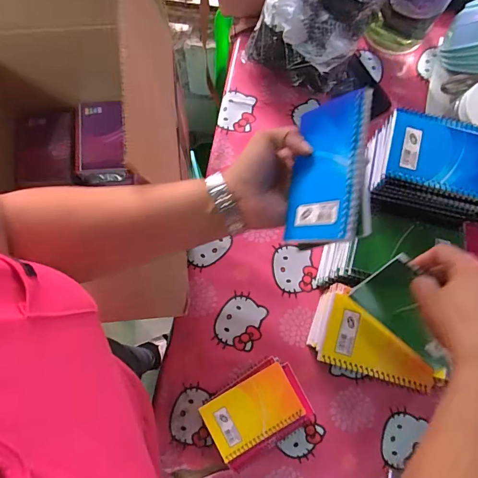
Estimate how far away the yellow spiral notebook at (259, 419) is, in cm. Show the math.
Edge pixels: (211, 437), (294, 386)
Actual size ≈ 13.9 cm
Size in pixels = √((294 - 211)² + (437 - 386)²) = 97 px
Focal length ≈ 380 px
Depth = focal length · actual size / size in pixels = 380 · 13.9 / 97 = 54.5 cm
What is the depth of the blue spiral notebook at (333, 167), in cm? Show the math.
Edge pixels: (339, 96), (319, 244)
Actual size ≈ 13.3 cm
Size in pixels = √((339 - 319)² + (244 - 96)²) = 149 px
Depth = focal length · actual size / size in pixels = 380 · 13.3 / 149 = 33.9 cm
